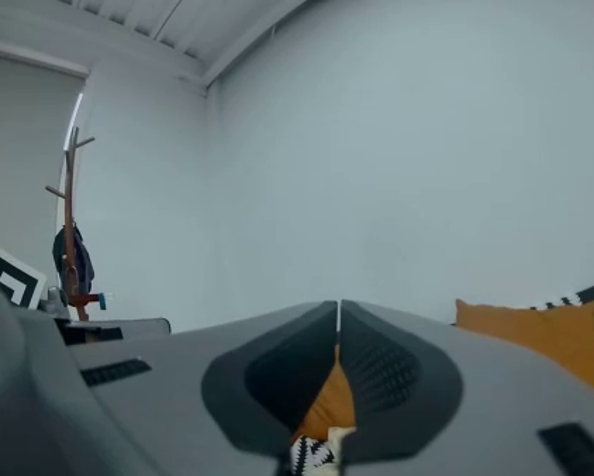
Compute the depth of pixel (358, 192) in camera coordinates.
Roughly 89.8 cm.
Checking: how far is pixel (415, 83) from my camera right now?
Its depth is about 67.2 cm.
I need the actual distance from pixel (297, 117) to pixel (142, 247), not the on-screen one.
roughly 119.9 cm
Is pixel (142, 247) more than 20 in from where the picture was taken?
Yes
